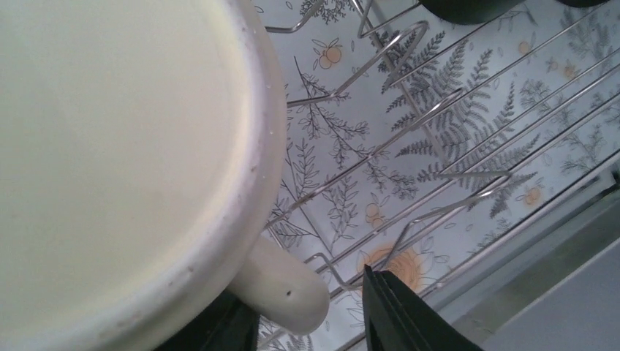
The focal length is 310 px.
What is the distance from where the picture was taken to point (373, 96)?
207mm

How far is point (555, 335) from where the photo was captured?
209 millimetres

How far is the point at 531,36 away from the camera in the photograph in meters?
0.222

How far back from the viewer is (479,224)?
0.225 m

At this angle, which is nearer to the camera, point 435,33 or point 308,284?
point 308,284

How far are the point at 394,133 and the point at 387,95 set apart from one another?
0.026 meters

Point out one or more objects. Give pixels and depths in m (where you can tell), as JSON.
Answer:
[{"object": "wire prongs", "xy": [504, 175]}, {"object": "cream mug", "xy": [124, 146], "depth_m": 0.059}]

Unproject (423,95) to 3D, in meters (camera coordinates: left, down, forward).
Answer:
(-0.076, -0.056, 0.212)

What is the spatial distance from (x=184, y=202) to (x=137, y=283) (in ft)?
0.052

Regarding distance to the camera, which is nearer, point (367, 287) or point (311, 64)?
point (367, 287)

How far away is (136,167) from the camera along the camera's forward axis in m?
0.059

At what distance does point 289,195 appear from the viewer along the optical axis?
0.664ft

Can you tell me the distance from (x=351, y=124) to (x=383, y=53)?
5.2cm

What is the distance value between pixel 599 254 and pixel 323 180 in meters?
0.225

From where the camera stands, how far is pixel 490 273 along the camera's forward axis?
0.229 metres

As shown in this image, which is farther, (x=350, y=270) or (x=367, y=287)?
(x=350, y=270)

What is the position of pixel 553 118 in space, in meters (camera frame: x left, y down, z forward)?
(-0.179, -0.044, 0.229)

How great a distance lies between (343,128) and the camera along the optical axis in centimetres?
20.5
